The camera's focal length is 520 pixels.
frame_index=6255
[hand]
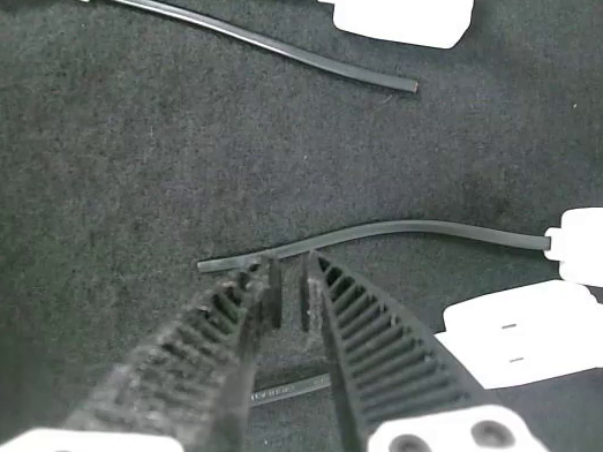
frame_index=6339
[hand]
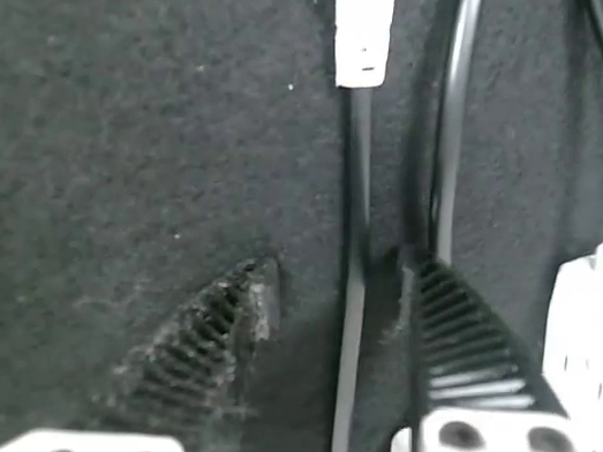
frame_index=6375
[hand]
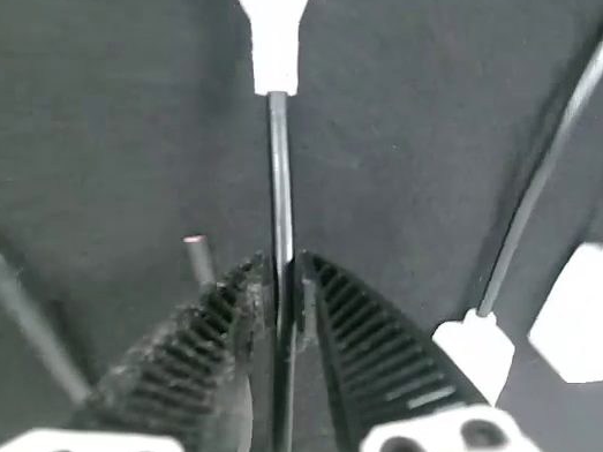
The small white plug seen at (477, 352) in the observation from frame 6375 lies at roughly 21.0 centimetres from the camera.
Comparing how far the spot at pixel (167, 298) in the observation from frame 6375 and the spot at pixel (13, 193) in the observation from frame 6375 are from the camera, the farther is the spot at pixel (167, 298) in the observation from frame 6375.
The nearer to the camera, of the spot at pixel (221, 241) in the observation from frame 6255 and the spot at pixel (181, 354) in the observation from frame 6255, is the spot at pixel (181, 354) in the observation from frame 6255.
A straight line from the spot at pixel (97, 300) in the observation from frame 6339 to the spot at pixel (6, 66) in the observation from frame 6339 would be 4.5 centimetres long.
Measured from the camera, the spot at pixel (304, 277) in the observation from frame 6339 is 11.6 centimetres away.
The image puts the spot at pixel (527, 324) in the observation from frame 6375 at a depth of 22.9 centimetres.
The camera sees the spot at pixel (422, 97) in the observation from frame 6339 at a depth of 10.7 centimetres.
